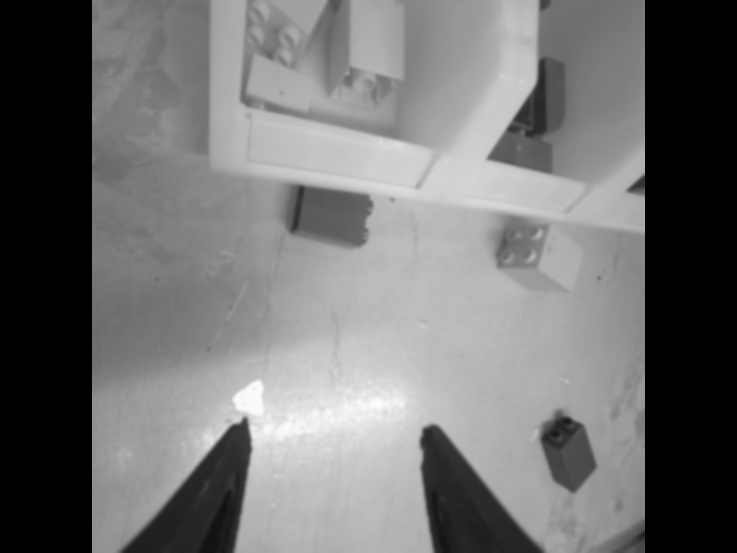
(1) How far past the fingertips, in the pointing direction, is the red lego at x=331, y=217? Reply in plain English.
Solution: Around 9.7 cm forward.
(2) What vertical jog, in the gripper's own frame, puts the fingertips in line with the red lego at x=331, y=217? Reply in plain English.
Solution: Roughly 3.7 cm up.
